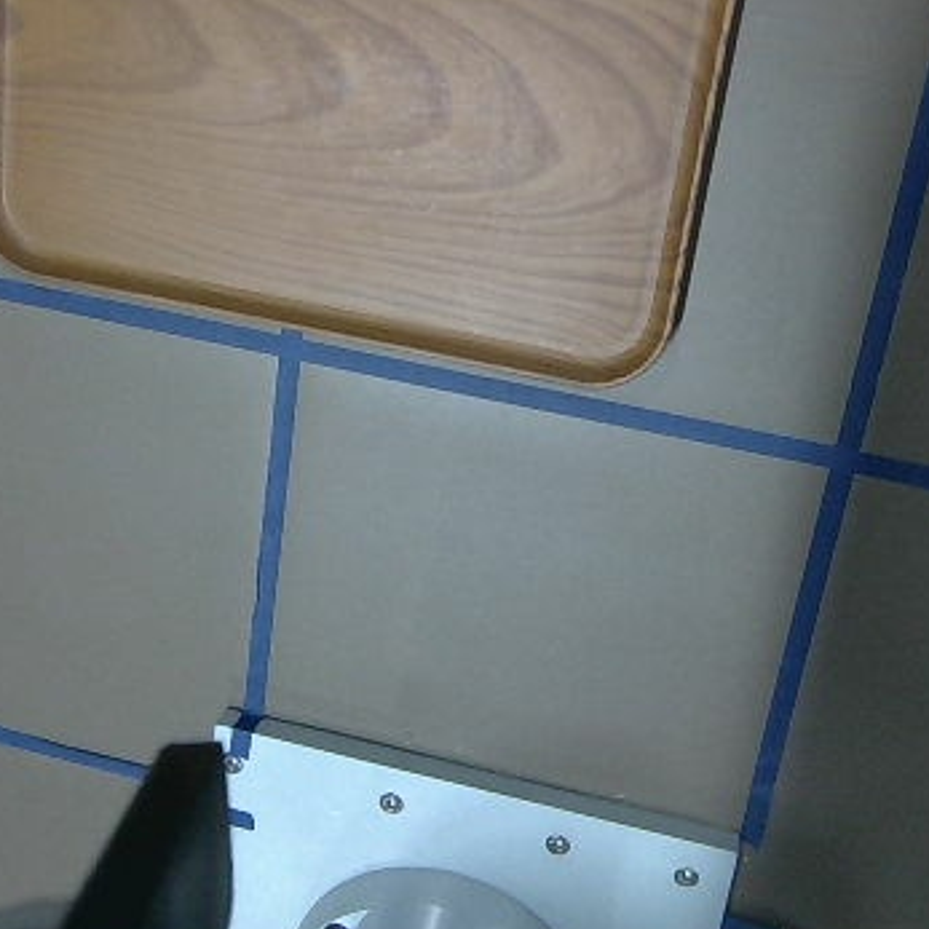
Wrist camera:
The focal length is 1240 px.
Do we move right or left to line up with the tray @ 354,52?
That's left.

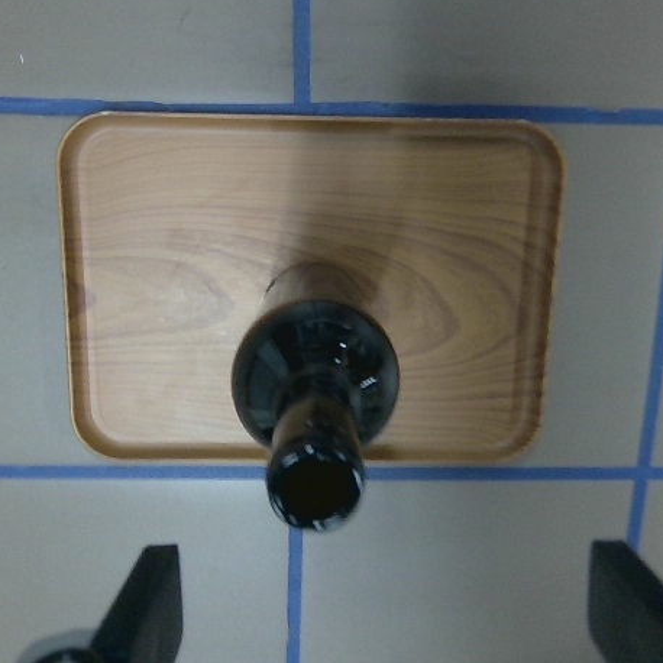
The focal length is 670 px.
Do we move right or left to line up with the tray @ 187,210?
That's left.

